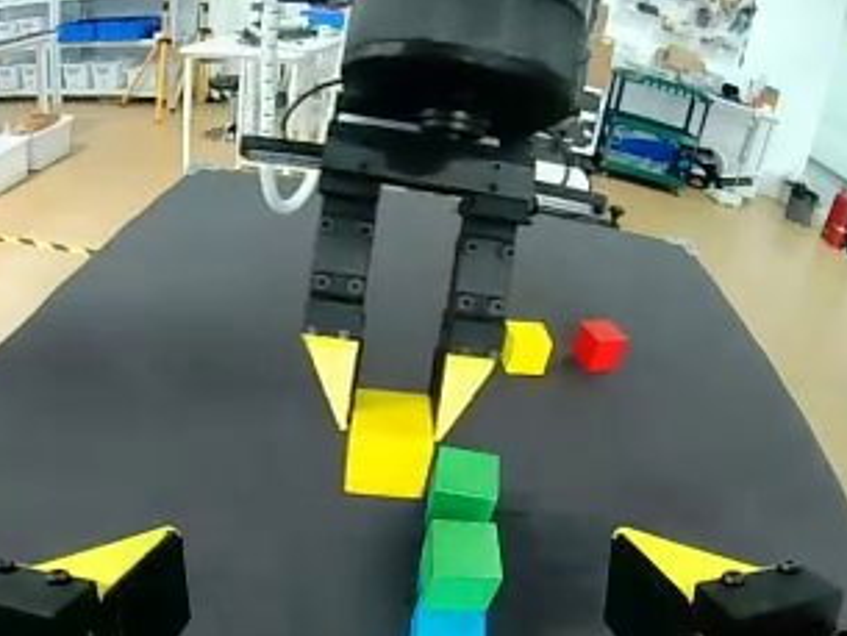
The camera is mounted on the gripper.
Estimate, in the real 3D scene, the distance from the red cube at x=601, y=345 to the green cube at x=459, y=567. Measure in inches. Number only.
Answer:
10.9
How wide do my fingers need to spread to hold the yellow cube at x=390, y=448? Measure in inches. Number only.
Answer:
1.2
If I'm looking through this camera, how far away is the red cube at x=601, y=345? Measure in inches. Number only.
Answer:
17.9
